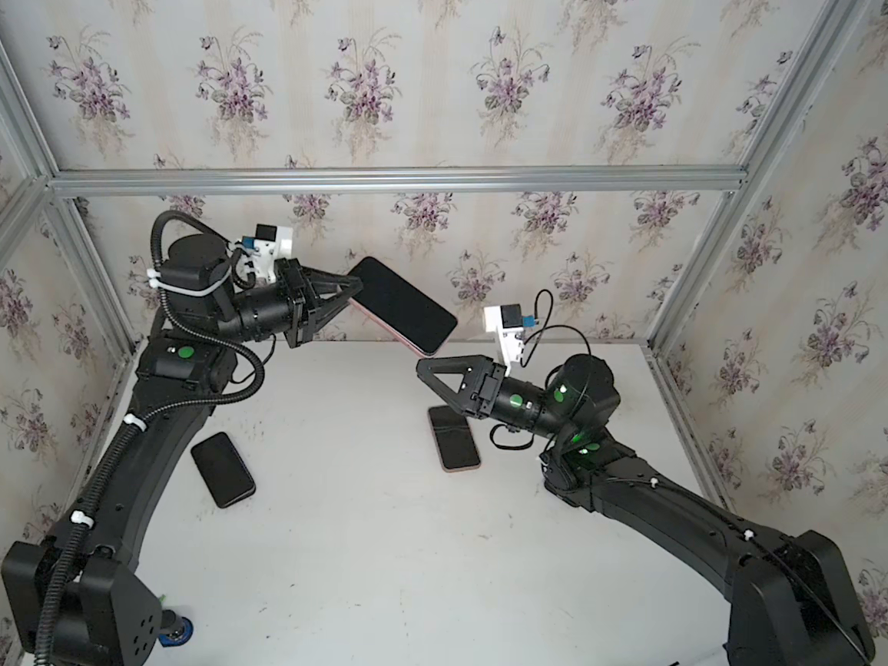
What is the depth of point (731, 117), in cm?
93.3
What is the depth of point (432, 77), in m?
0.911
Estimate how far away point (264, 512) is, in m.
0.976
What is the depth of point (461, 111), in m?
0.947
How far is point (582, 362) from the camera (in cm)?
61.9
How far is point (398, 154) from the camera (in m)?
1.000
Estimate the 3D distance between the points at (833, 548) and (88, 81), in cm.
114.6
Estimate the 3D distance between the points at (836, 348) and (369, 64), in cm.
83.7
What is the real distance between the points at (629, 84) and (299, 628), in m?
1.008
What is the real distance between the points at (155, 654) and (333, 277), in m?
0.447
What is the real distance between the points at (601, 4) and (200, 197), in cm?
73.8
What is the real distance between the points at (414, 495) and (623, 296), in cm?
65.1
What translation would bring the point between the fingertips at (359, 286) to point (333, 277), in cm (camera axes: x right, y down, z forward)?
-3.0, -0.7, -1.6
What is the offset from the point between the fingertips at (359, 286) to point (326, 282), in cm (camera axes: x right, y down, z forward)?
-3.9, -0.1, -1.6
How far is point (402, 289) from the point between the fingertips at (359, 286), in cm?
5.7
